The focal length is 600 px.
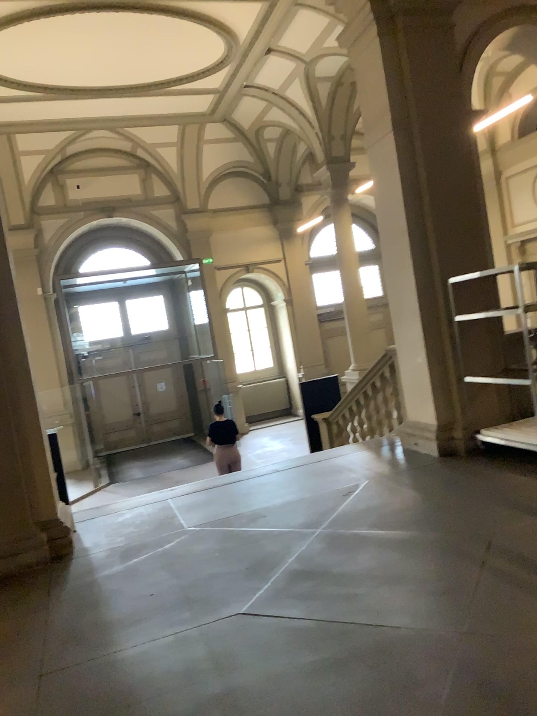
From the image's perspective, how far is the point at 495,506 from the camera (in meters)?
4.06

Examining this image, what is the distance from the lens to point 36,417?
4.72m

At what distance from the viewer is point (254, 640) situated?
2.85 metres

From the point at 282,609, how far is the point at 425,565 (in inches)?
33.9

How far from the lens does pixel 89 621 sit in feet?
11.0

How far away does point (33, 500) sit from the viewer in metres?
4.51

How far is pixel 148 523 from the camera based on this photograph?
4.97 metres

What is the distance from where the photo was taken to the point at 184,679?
8.63ft

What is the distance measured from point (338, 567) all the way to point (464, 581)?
743 mm

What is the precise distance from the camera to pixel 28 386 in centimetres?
464

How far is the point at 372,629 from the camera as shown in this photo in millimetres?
2787

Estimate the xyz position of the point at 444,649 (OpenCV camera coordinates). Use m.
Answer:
(0.75, 1.25, 2.55)

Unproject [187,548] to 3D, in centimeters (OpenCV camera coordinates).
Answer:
(-58, 137, 424)

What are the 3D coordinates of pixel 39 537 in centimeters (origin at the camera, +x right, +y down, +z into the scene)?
(-171, 135, 443)
